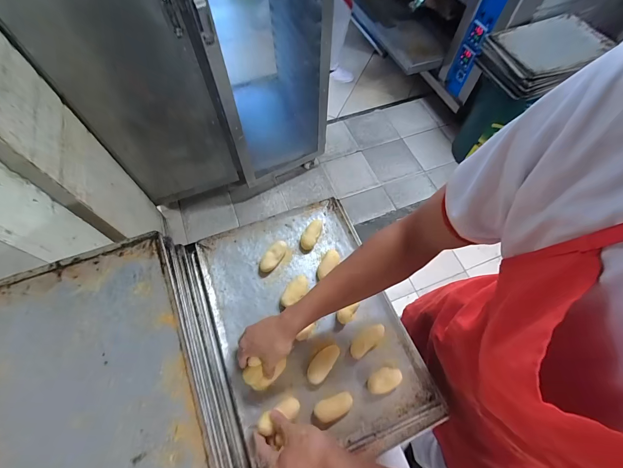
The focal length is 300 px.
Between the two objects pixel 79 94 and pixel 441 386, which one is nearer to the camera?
pixel 441 386

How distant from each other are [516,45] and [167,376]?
1.759 m

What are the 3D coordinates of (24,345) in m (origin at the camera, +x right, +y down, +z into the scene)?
(-0.422, 0.164, 0.433)

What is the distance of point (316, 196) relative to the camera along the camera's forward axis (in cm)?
176.2

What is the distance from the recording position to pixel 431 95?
1.888m

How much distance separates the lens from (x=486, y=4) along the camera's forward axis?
1.338 metres

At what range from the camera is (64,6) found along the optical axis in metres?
0.894

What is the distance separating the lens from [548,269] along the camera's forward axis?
23.6cm

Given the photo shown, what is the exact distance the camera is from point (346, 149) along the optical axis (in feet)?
6.240

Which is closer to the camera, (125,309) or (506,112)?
(125,309)

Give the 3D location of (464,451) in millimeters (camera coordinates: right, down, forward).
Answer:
(290, 412, 559)

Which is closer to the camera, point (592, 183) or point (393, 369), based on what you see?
point (592, 183)

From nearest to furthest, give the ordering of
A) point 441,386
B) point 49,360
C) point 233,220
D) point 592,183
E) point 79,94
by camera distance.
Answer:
point 592,183, point 49,360, point 441,386, point 79,94, point 233,220

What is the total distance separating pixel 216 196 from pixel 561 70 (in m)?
1.730

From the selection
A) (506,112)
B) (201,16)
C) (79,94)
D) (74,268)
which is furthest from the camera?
(506,112)

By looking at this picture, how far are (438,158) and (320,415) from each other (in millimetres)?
1689

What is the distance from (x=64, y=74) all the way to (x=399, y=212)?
60.97 inches

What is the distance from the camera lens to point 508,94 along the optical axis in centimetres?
125.9

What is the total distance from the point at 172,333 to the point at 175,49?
1.021 metres

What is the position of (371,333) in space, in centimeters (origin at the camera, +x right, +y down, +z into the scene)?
(11.4, 18.8, 56.2)

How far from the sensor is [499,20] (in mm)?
1307

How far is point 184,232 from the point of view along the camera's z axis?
1729mm

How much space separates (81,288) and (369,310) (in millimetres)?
497
